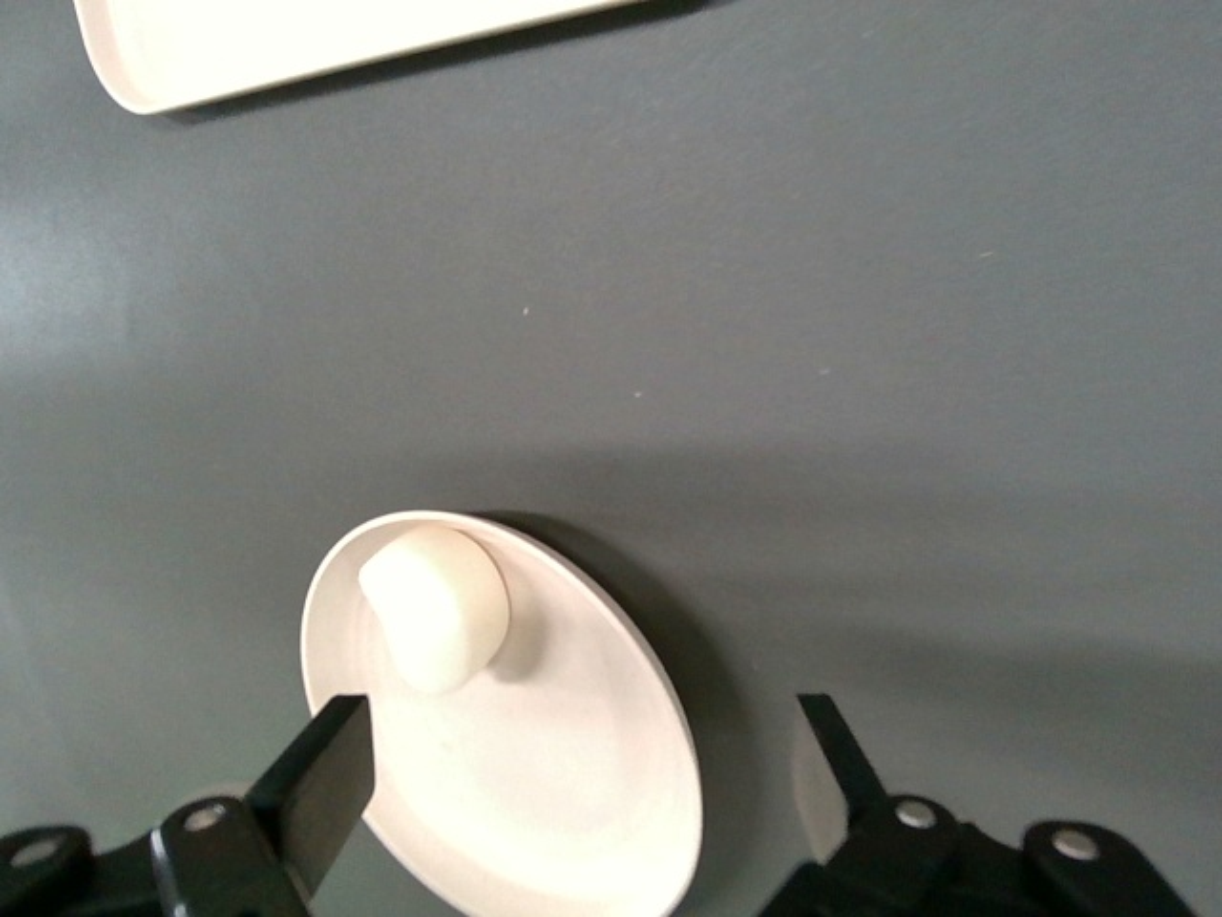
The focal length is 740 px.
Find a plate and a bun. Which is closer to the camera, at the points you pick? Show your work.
Plate: at (554, 767), depth ~ 32.1 cm
Bun: at (434, 606), depth ~ 28.2 cm
Depths: 28.2 < 32.1
Answer: bun
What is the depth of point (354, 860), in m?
0.42
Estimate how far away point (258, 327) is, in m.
0.33
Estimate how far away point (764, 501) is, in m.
0.25
